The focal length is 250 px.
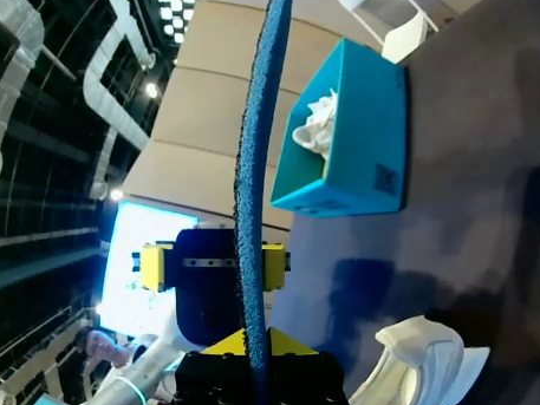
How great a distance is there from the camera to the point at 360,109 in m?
0.359

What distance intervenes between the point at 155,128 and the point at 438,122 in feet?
7.750

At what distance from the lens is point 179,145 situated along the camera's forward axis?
2.200m

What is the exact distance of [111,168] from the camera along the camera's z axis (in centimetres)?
521.0

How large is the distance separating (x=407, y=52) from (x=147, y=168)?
2041 mm

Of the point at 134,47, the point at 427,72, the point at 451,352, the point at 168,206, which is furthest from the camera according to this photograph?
the point at 134,47

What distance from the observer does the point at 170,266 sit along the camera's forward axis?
0.188 m

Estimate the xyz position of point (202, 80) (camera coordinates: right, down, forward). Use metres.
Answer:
(-0.641, -1.224, 2.198)

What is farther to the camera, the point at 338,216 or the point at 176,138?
the point at 176,138

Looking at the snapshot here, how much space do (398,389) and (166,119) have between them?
2.493 m

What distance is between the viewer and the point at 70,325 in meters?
3.978

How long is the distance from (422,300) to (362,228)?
214 millimetres

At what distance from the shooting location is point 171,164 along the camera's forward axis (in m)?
2.049

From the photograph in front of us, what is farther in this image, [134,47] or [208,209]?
[134,47]

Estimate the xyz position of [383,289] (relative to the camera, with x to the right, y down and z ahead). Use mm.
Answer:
(180, 131, 344)

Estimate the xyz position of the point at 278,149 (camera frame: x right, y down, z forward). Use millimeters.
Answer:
(81, -513, 2362)

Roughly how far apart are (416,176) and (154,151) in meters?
2.206

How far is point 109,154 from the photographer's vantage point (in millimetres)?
4795

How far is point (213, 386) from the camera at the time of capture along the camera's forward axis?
62 millimetres

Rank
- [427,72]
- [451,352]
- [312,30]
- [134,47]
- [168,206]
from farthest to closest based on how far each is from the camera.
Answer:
[134,47] > [312,30] > [168,206] > [427,72] > [451,352]

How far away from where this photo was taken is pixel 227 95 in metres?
2.247

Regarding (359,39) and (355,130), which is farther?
(359,39)

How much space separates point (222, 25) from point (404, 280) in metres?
2.710
